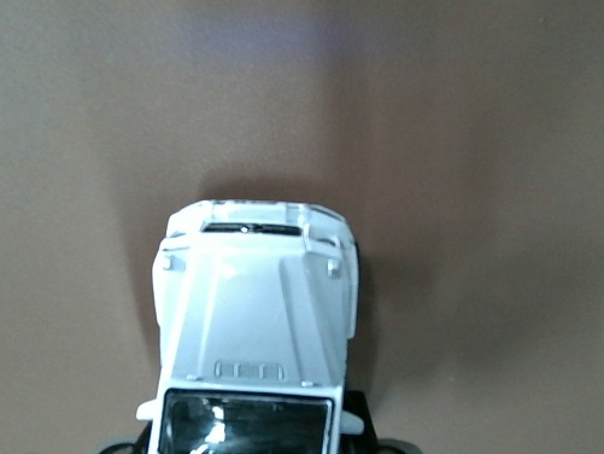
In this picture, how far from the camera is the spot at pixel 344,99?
Its depth is about 121 millimeters.
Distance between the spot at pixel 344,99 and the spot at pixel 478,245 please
About 54 millimeters.
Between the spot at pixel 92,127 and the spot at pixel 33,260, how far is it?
Approximately 49 millimeters.
